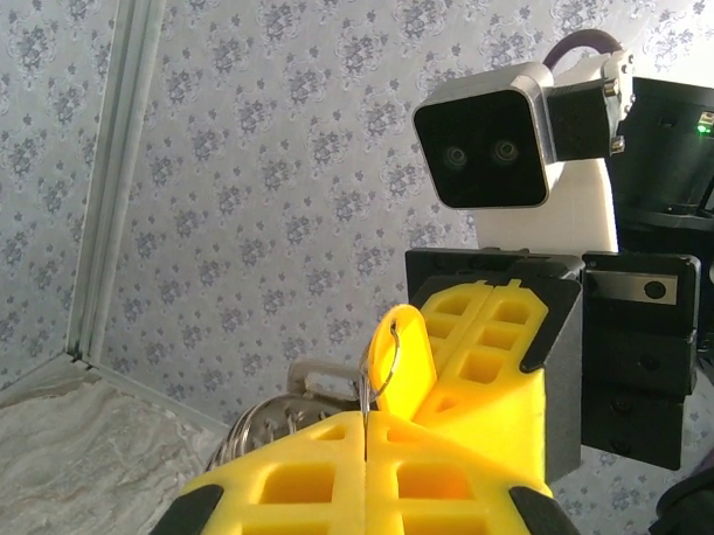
Pixel (248,280) or pixel (414,178), farther from camera?
Answer:
pixel (248,280)
Tell me how far into the scene pixel (541,419) sits, measured from the camera. Round it.
Answer:
12 cm
Would you say pixel (598,264) sits under 7.1 cm away from the camera? Reply YES or NO.
Answer:
NO
Please identify which of pixel (431,380) and pixel (123,460) is nearest the camera.
Answer:
pixel (431,380)
Pixel (137,424) — depth? Round it.
Answer:
71 cm
If I drew a straight line from pixel (598,264) to pixel (541,419), how long would it be? Round it.
Answer:
7 cm
How far do you reckon pixel (431,380) is from pixel (137,424)? Round it.
Answer:
73 cm
